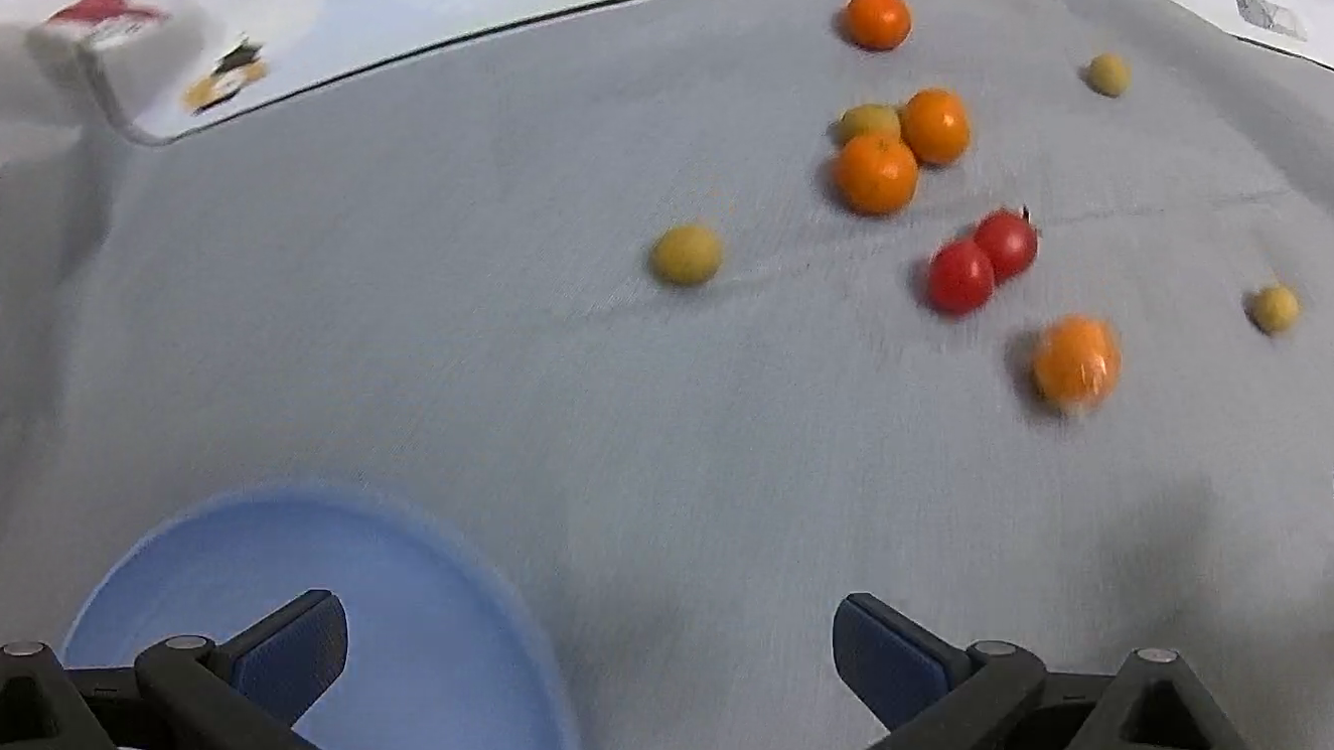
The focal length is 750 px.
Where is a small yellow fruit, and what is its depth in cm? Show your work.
Position in the image: (686, 256)
Opposite edges: (650, 254), (722, 254)
Span in pixels = 722 − 650 = 72 px
True span ≈ 3.0 cm
Distance from the camera = focal length × true span ÷ span in pixels = 750 × 3.0 ÷ 72 = 31.2 cm
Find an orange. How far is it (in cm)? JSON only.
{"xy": [876, 170], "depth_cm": 30.4}
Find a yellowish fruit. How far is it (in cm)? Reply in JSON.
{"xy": [1105, 75], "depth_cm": 34.4}
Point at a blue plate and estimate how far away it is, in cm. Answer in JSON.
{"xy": [445, 706], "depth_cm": 22.5}
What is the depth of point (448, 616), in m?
0.234
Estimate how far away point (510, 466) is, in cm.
27.7
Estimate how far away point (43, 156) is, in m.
0.281
